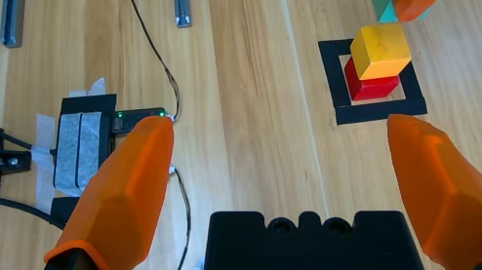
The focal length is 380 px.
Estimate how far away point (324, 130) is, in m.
0.40
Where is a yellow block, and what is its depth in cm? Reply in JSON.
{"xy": [380, 50], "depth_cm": 35.0}
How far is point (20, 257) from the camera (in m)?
0.35
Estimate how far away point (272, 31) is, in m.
0.44
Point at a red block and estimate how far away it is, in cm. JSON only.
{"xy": [376, 89], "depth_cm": 39.2}
